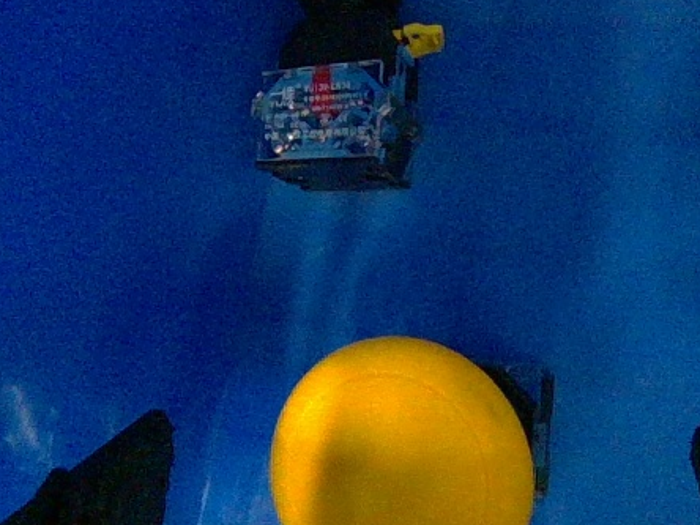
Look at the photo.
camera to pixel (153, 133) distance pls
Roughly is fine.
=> Around 14 centimetres.
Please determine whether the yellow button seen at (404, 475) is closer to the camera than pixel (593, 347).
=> yes
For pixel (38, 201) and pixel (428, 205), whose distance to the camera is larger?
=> My answer is pixel (428, 205).
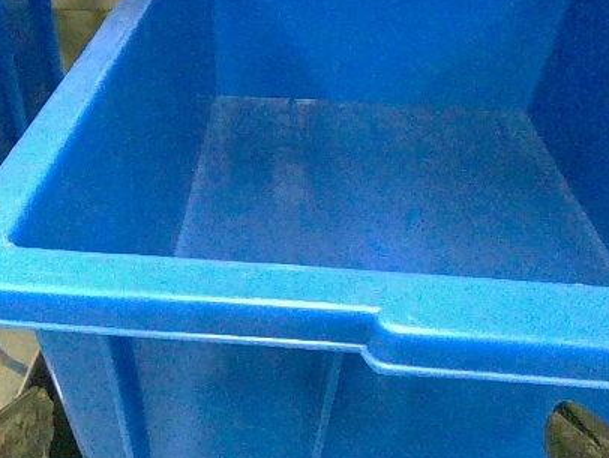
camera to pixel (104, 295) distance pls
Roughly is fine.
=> Around 14 centimetres.
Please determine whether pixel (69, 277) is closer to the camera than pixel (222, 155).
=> yes
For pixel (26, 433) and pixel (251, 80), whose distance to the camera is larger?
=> My answer is pixel (251, 80).
